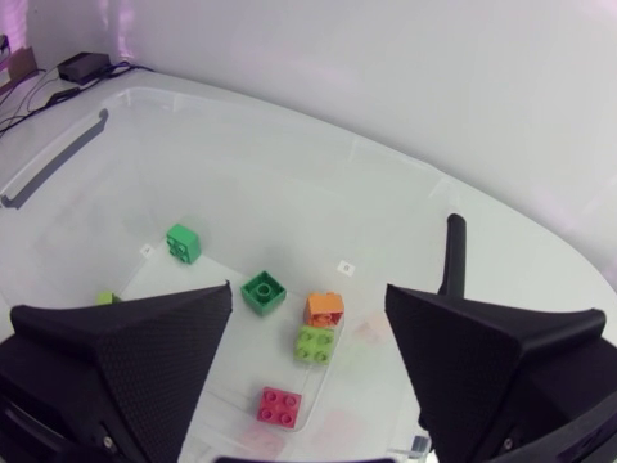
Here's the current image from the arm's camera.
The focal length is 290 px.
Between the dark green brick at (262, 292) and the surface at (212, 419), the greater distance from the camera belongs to the dark green brick at (262, 292).
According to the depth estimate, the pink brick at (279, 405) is 21 centimeters from the camera.
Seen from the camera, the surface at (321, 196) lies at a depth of 20 centimeters.
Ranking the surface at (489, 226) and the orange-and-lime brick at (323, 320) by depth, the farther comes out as the surface at (489, 226).
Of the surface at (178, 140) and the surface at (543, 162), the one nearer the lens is the surface at (178, 140).
